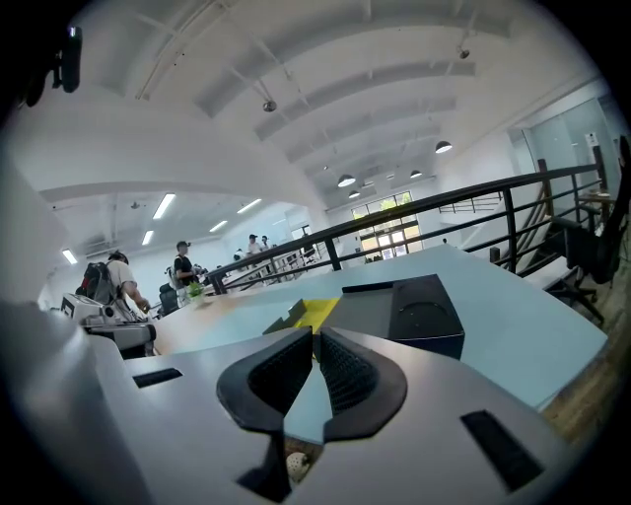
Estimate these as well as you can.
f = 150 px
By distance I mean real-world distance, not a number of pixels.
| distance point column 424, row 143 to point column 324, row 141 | 3.62 m |
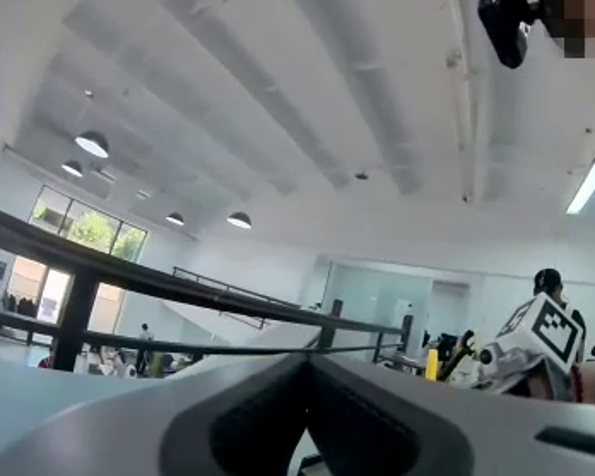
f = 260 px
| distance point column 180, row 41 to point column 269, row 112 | 1.59 m |
